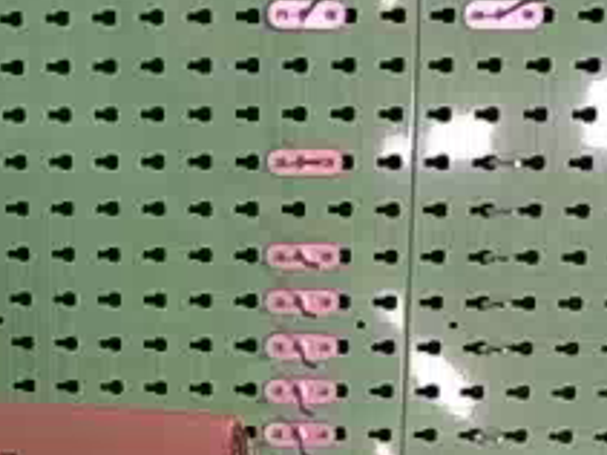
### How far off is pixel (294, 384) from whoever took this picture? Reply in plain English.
Pixel (294, 384) lies at roughly 72.1 cm from the camera.

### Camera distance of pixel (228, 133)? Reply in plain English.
Measured from the camera, pixel (228, 133) is 68.1 cm away.

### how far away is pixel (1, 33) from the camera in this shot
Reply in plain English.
In camera coordinates, pixel (1, 33) has a depth of 64.7 cm.

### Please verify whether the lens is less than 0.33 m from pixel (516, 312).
no

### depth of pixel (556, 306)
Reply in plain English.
Measured from the camera, pixel (556, 306) is 73.5 cm away.

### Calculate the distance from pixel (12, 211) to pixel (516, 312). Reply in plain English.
Going straight from pixel (12, 211) to pixel (516, 312) covers 58.1 cm.

